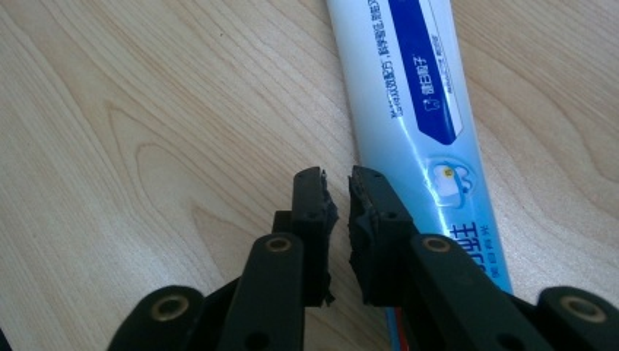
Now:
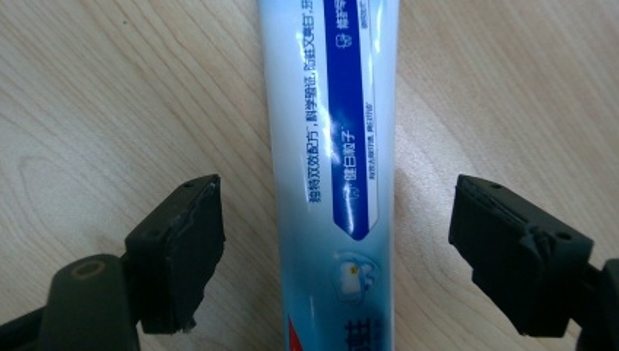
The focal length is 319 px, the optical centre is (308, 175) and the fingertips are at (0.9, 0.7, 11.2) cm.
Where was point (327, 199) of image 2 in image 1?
[409, 112]
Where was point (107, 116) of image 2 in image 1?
[205, 104]
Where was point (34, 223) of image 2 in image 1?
[142, 199]
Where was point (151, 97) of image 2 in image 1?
[240, 84]
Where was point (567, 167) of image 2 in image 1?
out of view
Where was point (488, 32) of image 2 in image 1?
out of view
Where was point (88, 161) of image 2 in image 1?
[189, 143]
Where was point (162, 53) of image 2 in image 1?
[249, 51]
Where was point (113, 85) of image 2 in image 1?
[210, 80]
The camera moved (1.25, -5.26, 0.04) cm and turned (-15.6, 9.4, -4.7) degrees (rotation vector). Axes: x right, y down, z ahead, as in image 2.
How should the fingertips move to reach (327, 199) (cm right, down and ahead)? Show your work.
In image 1: (409, 112)
Lens distortion: small
With the camera's turn undone = (409, 112) rotated by (15.6, -9.4, 4.7) degrees = (369, 26)
Disparity in y = 26 - 199 = -173 px
Pixels from centre = 26 - 175 = -149 px
Depth = (focal length * move down - pixels from centre * move ahead) / disparity = (319 * (-5.26) - (-149) * 0.04) / (-173) = (-1677.94 - (-5.96)) / (-173) = -1671.98 / (-173) = 9.7 cm
Right of the camera = (x - centre x) * depth / focal length = (327 - 308) * 9.7 / 319 = 0.6 cm
Down from the camera = (y - centre y) * depth / focal length = (199 - 175) * 9.7 / 319 = 0.7 cm
From the fingertips = (right, down, depth) - fingertips = (0.6, 0.7, 9.7) - (0.9, 0.7, 11.2) = (-0.3, 0.0, -1.5) cm
Between the fingers? yes
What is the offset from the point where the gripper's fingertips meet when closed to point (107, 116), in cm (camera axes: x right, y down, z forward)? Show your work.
In image 1: (205, 104)
Lens distortion: small
With the camera's turn undone = (205, 104) rotated by (15.6, -9.4, 4.7) degrees = (138, -18)
Disparity in y = -18 - 116 = -134 px
Pixels from centre = -18 - 175 = -193 px
Depth = (focal length * move down - pixels from centre * move ahead) / disparity = (319 * (-5.26) - (-193) * 0.04) / (-134) = (-1677.94 - (-7.72)) / (-134) = -1670.22 / (-134) = 12.5 cm
Right of the camera = (x - centre x) * depth / focal length = (107 - 308) * 12.5 / 319 = -7.9 cm
Down from the camera = (y - centre y) * depth / focal length = (116 - 175) * 12.5 / 319 = -2.3 cm
From the fingertips = (right, down, depth) - fingertips = (-7.9, -2.3, 12.5) - (0.9, 0.7, 11.2) = (-8.8, -3.0, 1.3) cm
Between the fingers? no
